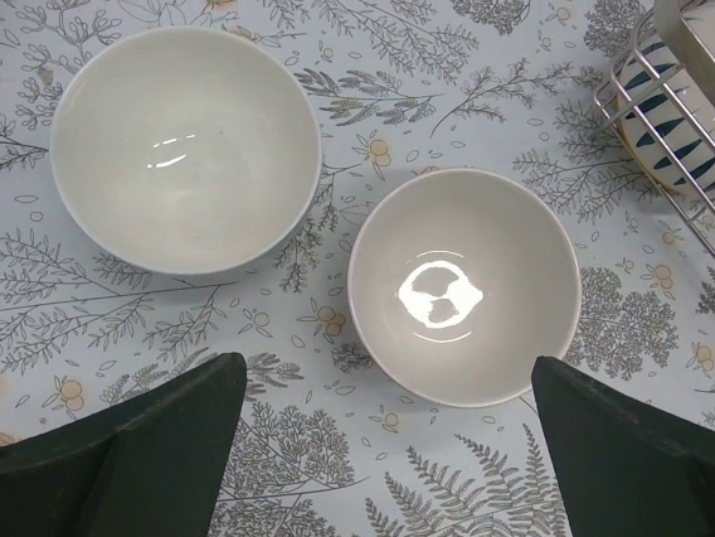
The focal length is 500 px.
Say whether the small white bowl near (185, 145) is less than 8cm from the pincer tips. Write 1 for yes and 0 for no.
0
